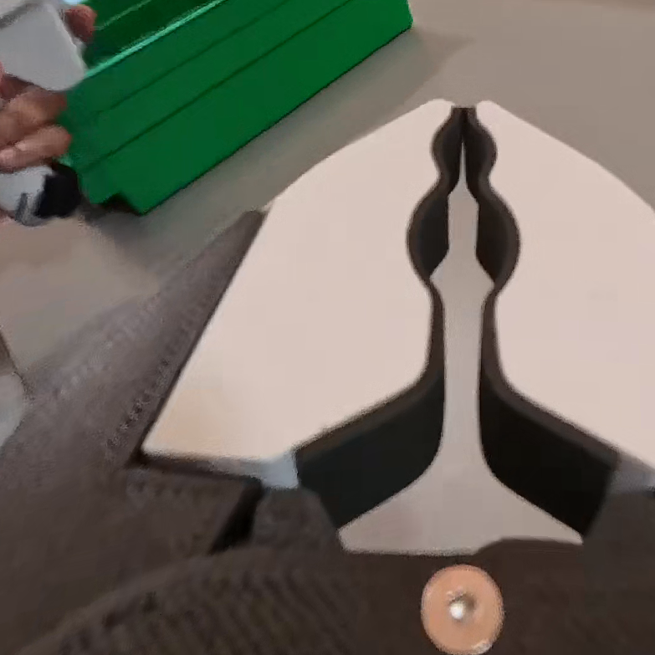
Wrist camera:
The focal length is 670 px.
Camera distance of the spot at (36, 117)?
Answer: 35.6 centimeters.
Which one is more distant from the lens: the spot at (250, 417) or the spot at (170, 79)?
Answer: The spot at (170, 79).
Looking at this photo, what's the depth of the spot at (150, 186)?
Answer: 47.2 centimeters.
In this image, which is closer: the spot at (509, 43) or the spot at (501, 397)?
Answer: The spot at (501, 397).
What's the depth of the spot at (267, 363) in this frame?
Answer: 8.0 centimeters.
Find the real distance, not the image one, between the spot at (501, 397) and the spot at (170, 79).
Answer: 41.8 centimeters.
